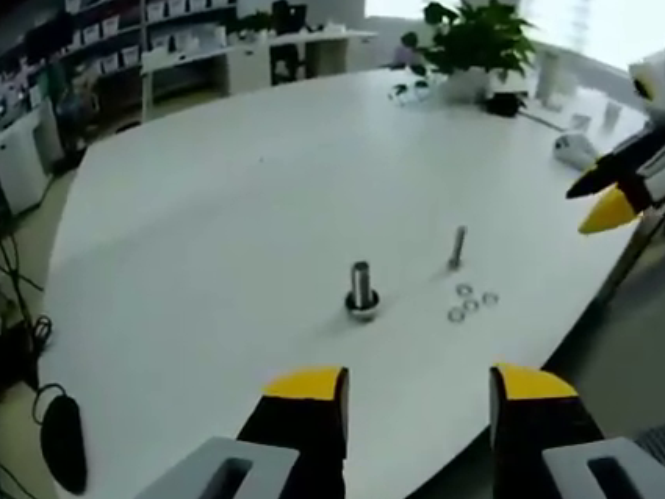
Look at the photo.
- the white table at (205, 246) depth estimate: 458 millimeters
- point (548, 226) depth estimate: 434 millimeters
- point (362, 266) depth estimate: 313 millimeters
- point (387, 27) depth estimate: 3439 millimeters
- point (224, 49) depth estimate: 2591 millimeters
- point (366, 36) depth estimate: 3179 millimeters
